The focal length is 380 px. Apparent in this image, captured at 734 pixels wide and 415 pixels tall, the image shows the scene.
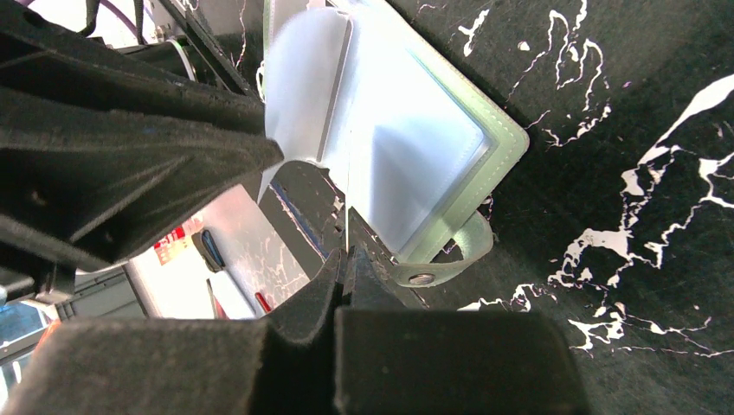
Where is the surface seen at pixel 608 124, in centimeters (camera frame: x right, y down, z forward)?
(6.8, -2.5, 10.5)

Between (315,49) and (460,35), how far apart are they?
0.063m

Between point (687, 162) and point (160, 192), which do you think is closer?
point (687, 162)

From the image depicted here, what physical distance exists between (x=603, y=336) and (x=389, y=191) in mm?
103

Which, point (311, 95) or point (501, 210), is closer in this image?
point (501, 210)

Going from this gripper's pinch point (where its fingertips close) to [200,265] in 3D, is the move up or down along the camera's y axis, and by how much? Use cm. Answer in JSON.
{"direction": "down", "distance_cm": 9.2}

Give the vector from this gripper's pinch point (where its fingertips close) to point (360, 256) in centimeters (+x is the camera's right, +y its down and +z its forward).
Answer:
(0.5, -0.2, -1.9)

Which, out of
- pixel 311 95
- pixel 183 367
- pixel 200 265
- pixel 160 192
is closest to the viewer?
pixel 183 367

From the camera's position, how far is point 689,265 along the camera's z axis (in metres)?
0.103

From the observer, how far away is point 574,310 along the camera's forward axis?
0.449 feet

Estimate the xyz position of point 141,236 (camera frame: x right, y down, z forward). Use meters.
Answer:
(-0.089, 0.010, 0.146)

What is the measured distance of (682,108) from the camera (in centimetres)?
9.1

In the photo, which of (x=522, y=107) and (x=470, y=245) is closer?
(x=522, y=107)

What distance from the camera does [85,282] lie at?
6.656ft

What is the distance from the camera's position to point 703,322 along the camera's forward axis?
10.6 cm

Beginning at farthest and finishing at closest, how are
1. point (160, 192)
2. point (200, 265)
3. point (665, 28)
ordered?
point (200, 265) → point (160, 192) → point (665, 28)

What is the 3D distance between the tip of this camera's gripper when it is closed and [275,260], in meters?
0.271

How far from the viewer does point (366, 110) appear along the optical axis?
16.9cm

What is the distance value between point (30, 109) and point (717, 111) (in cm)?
17.2

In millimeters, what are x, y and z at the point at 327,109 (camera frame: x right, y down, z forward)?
(-20, -50, 183)

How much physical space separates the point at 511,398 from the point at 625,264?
111 mm

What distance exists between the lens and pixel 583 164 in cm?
11.5

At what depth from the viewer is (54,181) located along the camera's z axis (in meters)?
0.121

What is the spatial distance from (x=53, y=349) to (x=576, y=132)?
126mm

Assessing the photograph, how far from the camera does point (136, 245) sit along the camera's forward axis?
145 mm

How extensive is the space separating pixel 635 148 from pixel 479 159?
0.047 metres

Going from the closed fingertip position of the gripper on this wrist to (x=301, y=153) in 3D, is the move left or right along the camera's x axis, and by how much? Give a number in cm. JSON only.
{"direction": "left", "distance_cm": 2.7}
